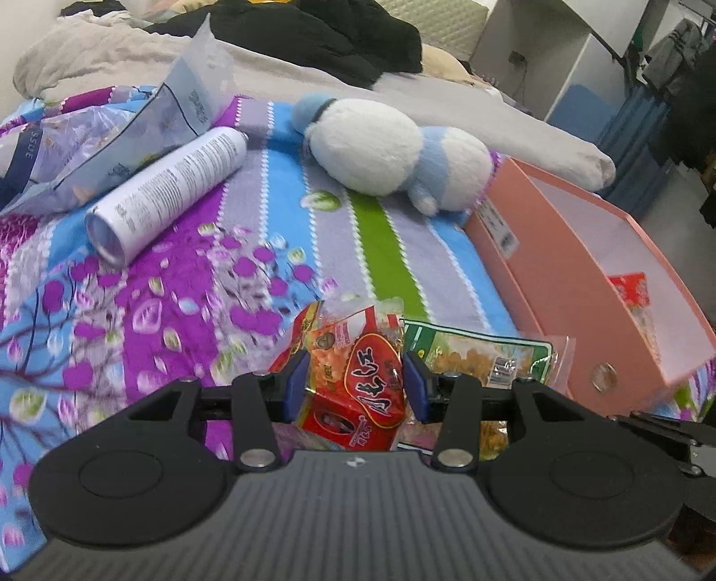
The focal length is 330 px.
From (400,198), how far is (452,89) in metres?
0.574

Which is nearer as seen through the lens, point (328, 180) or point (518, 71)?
point (328, 180)

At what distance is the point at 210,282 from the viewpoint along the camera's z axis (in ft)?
0.803

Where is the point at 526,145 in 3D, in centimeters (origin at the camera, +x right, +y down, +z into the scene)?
(38.1, -30.5, 64.2)

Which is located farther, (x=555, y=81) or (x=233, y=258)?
(x=555, y=81)

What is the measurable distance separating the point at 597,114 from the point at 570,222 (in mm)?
1547

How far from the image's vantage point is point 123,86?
33.9 centimetres

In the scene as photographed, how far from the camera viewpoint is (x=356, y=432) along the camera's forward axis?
12.9 cm

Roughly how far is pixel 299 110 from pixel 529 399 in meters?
0.402

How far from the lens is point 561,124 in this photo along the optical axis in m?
1.534

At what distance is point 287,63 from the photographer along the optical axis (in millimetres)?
477

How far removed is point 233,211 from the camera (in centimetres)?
31.0

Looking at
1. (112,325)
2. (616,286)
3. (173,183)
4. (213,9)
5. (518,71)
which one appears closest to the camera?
(112,325)

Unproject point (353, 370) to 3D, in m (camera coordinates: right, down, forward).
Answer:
(-0.002, 0.039, 0.141)

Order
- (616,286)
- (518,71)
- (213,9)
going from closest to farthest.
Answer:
(616,286)
(213,9)
(518,71)

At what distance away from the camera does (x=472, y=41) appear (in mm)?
1547

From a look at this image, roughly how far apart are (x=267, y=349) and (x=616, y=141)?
2.719 meters

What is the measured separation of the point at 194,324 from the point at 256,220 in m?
0.139

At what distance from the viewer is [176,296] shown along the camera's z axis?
214 mm

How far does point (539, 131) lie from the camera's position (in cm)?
81.3

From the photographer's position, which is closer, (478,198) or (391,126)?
(391,126)

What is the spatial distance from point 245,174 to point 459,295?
0.268m

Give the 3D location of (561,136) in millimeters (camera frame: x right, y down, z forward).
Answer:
(672, -474, 880)
